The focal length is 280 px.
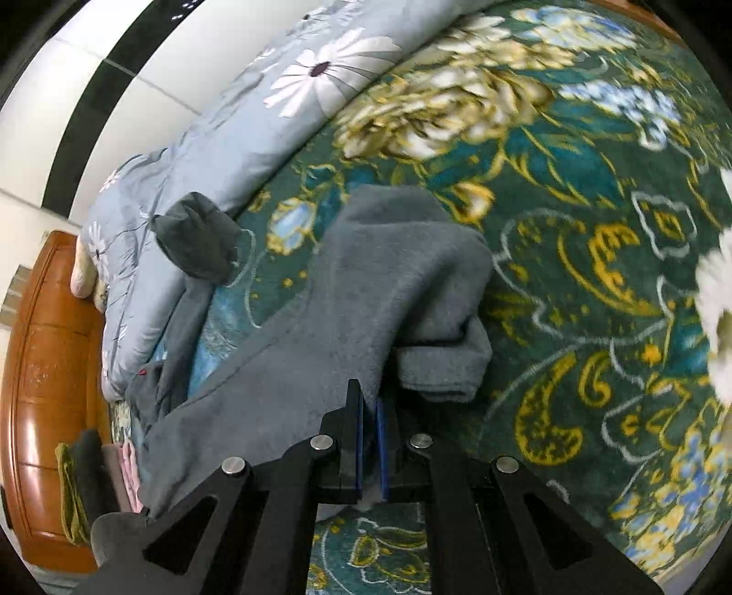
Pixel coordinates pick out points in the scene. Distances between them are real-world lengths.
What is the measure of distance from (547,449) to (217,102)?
1411 millimetres

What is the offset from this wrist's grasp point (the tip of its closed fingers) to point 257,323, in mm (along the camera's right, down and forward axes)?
(-114, -26, 151)

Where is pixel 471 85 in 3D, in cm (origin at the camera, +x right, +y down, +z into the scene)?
(11.1, -23.6, 20.3)

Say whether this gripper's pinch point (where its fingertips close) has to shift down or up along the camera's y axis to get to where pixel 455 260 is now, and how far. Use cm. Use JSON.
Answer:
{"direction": "up", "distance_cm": 5.9}

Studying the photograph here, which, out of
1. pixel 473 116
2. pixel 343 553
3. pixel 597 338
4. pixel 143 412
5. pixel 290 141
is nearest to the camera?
pixel 597 338

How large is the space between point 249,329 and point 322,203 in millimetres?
154

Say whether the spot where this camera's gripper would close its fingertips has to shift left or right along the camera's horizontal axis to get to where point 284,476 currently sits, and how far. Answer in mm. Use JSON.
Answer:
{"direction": "left", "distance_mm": 21}

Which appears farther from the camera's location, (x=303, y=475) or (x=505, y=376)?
(x=505, y=376)

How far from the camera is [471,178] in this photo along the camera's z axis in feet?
0.594

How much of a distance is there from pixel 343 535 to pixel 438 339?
175mm

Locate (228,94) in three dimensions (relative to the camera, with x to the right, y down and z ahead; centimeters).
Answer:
(-52.4, -84.3, 73.8)

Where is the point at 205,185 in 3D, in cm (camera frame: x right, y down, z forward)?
(-29.1, -23.4, 41.3)

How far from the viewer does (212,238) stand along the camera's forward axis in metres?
0.325

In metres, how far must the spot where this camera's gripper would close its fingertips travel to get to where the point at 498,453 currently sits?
0.085

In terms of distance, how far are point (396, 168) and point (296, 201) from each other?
129 millimetres

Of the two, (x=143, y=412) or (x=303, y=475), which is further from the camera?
(x=143, y=412)

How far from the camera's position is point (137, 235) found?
0.752 meters

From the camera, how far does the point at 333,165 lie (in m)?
0.279

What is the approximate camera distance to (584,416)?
109mm

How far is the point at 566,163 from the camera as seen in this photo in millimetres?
140

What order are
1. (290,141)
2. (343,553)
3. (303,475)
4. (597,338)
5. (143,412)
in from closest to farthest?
1. (303,475)
2. (597,338)
3. (343,553)
4. (290,141)
5. (143,412)

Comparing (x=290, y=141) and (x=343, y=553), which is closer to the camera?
(x=343, y=553)

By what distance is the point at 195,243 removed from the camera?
11.93 inches

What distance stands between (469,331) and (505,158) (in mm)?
149

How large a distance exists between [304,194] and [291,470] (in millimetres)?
296

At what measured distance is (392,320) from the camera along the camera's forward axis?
0.355 ft

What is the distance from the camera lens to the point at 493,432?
0.444 ft
